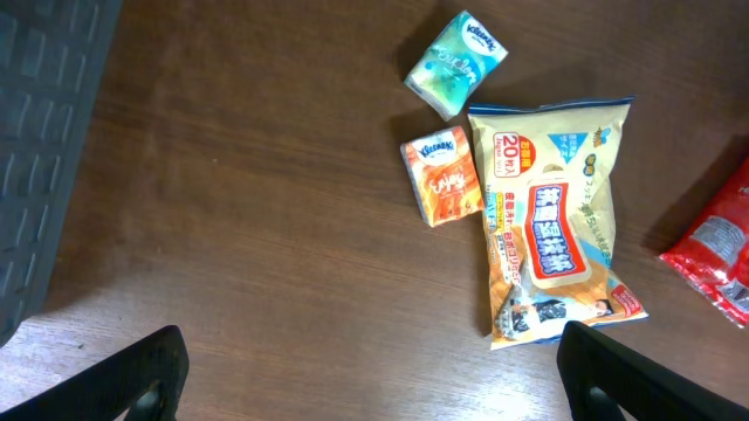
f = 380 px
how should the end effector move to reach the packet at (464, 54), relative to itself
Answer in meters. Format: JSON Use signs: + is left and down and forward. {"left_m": -0.071, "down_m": -0.051, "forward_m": 0.262}
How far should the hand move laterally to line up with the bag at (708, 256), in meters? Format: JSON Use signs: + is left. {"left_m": -0.310}
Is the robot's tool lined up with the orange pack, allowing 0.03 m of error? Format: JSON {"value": false}
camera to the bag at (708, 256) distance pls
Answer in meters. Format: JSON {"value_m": 0.350}
